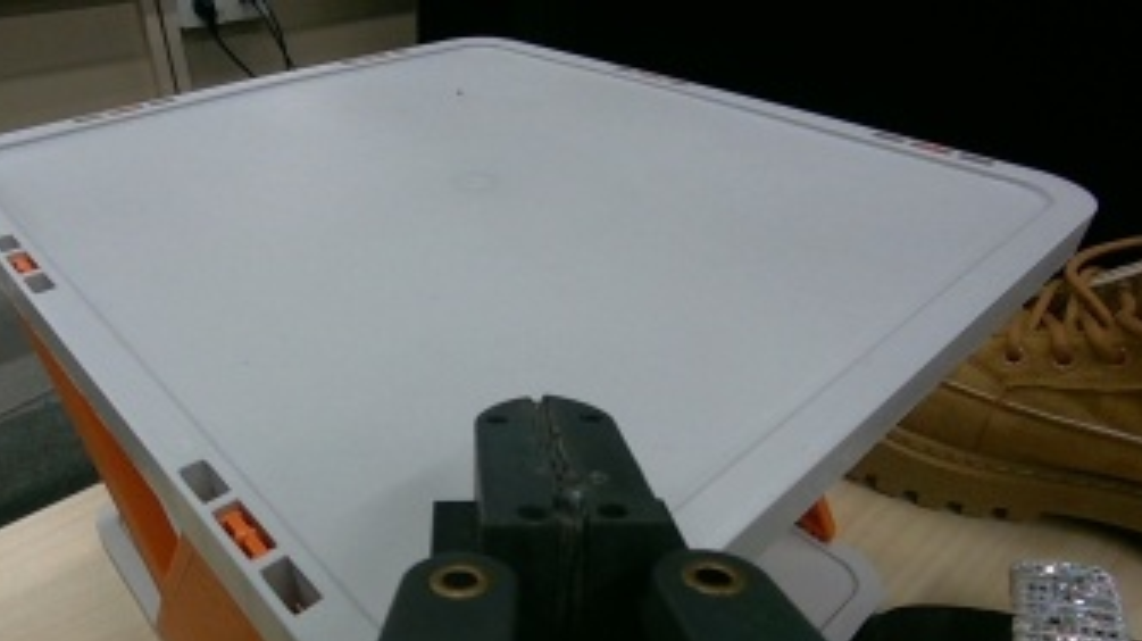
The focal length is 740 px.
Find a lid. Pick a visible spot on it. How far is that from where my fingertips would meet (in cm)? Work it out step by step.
Where the fingertips would meet: pixel (543, 458), depth ~ 11.4 cm
Lid: pixel (475, 257), depth ~ 17.9 cm
Forward = object depth - fingertip depth = 17.9 - 11.4 = 6.5 cm
Right of the fingertips ~ -1.1 cm
Down from the fingertips ~ -4.4 cm
Total distance = sqrt(forward**2 + right**2 + down**2) = sqrt(6.5**2 + (-1.1)**2 + (-4.4)**2) = 7.9 cm
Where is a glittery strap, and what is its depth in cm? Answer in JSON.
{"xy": [1075, 622], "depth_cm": 24.8}
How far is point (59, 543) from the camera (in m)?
0.33
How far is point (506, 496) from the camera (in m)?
0.08
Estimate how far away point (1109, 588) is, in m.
0.26
